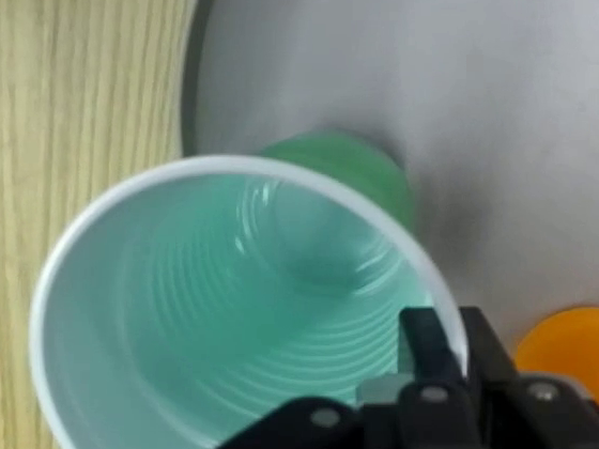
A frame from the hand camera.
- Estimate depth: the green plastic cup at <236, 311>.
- About 9.0 in.
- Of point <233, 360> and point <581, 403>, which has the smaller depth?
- Point <581, 403>.
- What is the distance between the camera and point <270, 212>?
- About 10.3 in.
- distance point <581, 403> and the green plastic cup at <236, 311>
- About 4.8 in.
